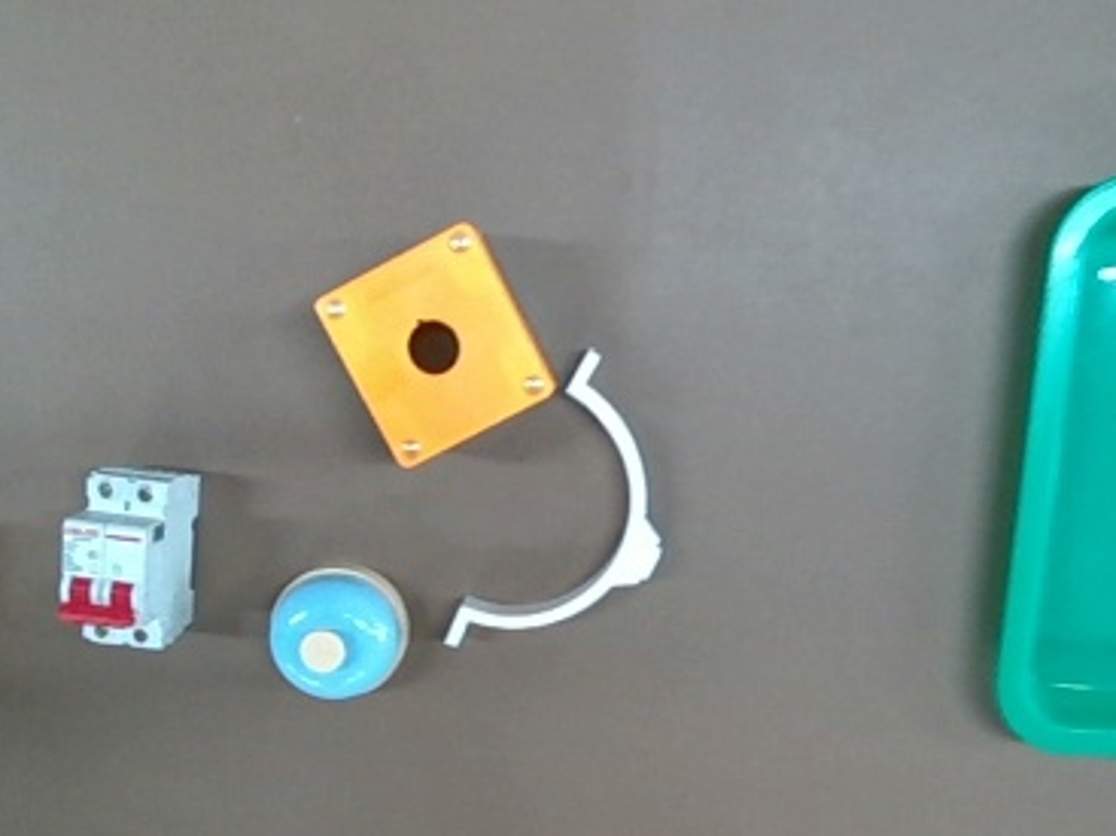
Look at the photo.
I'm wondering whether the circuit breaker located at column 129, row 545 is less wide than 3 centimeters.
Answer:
no
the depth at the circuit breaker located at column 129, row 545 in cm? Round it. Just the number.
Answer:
50
